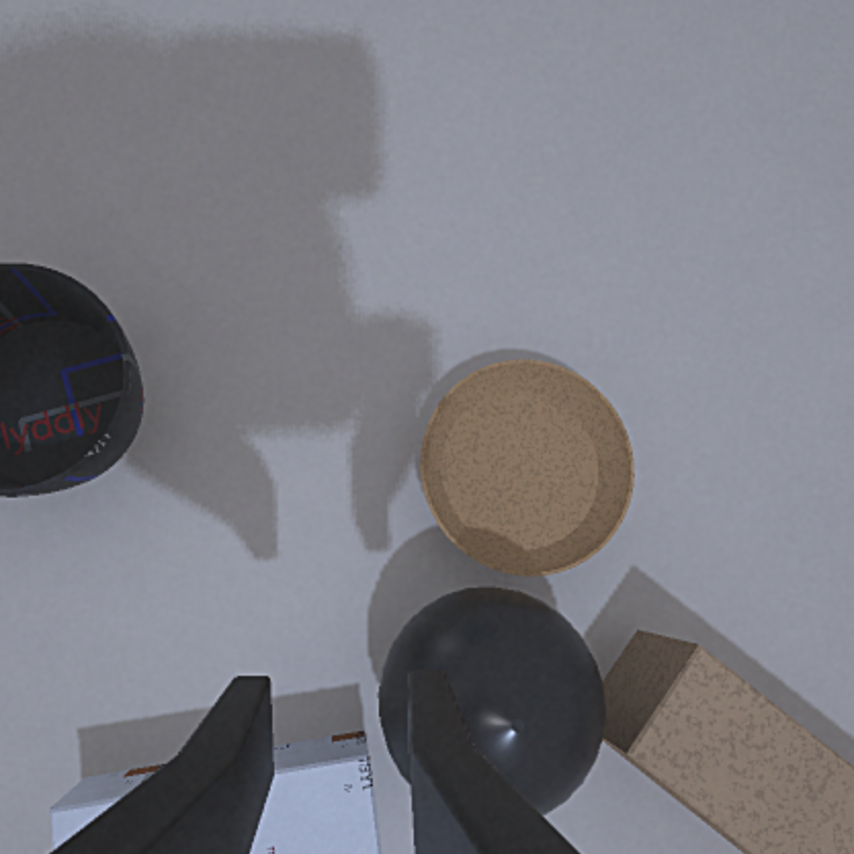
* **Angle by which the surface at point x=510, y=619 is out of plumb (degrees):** 39
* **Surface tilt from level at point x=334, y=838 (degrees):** 0
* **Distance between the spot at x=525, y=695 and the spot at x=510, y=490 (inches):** 3
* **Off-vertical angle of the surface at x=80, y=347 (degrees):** 90
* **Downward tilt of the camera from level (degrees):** 78
